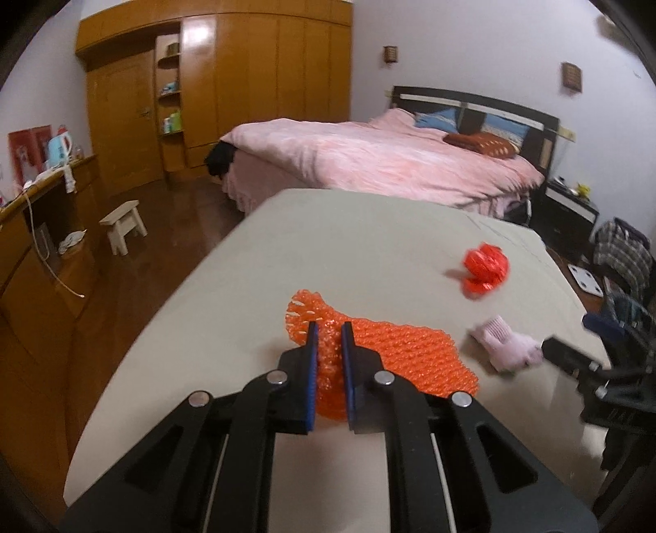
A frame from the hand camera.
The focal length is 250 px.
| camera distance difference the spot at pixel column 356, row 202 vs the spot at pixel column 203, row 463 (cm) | 42 |
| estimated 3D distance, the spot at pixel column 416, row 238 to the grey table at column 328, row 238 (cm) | 13 |
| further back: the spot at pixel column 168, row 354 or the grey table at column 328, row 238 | grey table at column 328, row 238 |
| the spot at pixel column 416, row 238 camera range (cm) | 37 |
